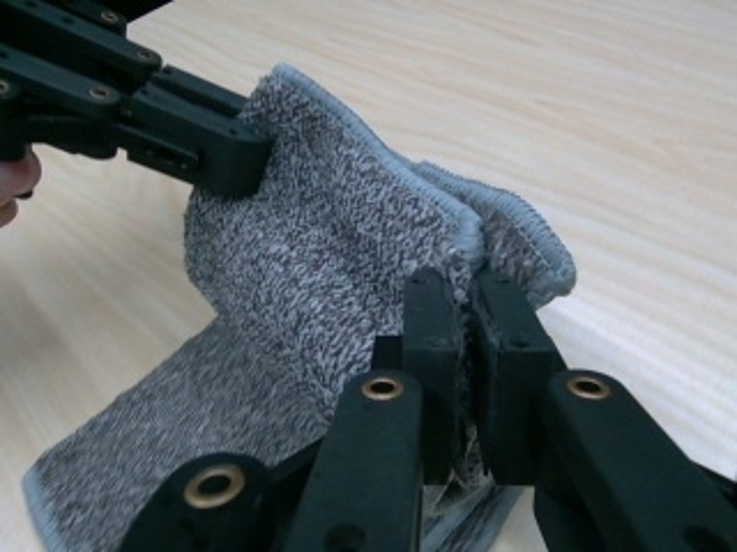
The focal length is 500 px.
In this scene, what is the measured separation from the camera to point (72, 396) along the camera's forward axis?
8.84 inches

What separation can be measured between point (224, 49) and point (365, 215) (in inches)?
13.78

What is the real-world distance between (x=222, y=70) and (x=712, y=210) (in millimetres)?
338

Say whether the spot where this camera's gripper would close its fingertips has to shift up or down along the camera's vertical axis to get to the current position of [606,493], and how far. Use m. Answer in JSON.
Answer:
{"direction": "down", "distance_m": 0.017}

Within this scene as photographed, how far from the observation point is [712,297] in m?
0.187

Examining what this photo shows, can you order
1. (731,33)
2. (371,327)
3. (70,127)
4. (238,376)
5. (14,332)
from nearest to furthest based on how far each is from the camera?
(371,327)
(70,127)
(238,376)
(14,332)
(731,33)

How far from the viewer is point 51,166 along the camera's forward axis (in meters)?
0.346

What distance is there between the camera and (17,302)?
0.885 feet

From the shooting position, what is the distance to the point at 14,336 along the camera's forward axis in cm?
25.4

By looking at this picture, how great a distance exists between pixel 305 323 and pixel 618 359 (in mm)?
127

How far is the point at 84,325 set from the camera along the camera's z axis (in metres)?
0.250

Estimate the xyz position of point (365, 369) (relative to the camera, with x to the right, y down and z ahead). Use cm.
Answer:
(0.0, 1.9, 10.1)

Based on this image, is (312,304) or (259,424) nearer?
(312,304)

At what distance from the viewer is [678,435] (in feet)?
0.523

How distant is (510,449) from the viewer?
7.6 centimetres

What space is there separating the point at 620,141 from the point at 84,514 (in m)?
0.288

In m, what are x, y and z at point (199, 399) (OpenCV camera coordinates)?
(-0.067, 0.049, 0.207)

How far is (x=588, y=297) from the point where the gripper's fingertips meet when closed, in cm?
11.4

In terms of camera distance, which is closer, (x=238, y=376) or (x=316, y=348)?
(x=316, y=348)

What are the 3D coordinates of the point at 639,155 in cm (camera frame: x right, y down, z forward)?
(13.8, -6.2, 24.3)

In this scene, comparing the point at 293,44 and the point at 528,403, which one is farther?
the point at 293,44

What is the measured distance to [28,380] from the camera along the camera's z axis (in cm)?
23.5

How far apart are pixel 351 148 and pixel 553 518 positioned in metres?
0.095

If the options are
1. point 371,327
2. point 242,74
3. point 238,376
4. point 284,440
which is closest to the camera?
point 371,327

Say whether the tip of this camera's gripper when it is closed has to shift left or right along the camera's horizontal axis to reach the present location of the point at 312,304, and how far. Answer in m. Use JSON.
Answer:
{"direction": "left", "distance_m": 0.032}

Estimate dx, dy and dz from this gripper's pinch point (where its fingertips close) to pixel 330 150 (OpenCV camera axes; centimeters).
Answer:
(-2.9, -4.0, 2.3)

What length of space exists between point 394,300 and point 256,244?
53 mm
